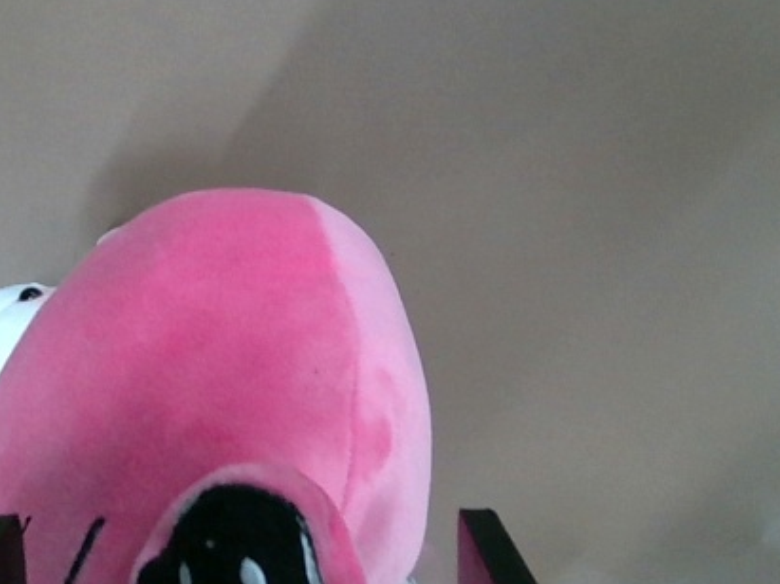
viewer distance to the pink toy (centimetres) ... 17.8
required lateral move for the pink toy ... left
